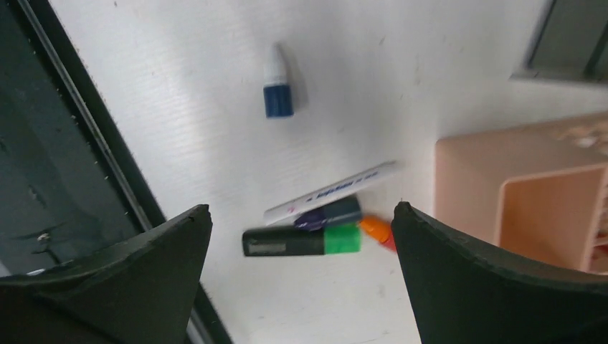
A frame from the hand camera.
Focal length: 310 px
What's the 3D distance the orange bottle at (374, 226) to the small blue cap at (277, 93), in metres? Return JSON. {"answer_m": 0.14}
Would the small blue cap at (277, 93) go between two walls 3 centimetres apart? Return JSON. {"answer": true}
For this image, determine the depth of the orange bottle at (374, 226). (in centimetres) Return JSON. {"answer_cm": 27}
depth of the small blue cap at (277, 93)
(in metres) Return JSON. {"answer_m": 0.22}
